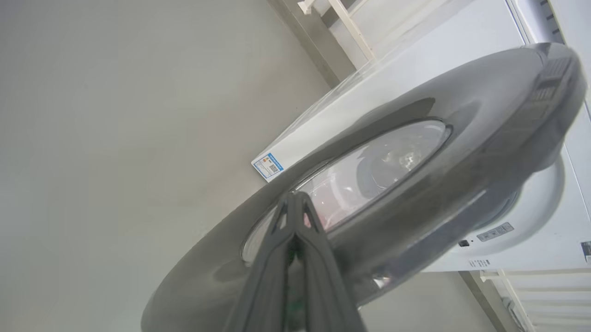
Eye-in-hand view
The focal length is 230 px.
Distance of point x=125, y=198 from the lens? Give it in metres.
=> Measured from the camera, point x=125, y=198 is 0.528 metres away.
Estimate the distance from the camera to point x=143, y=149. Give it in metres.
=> Measured from the camera, point x=143, y=149 is 0.590 metres away.
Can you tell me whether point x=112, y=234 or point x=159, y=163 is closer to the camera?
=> The nearer to the camera, of point x=112, y=234 and point x=159, y=163, is point x=112, y=234.
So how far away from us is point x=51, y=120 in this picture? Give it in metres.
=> The camera's distance to point x=51, y=120 comes out to 0.468 metres.
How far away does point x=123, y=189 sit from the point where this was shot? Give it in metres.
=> The camera's distance to point x=123, y=189 comes out to 0.530 metres.
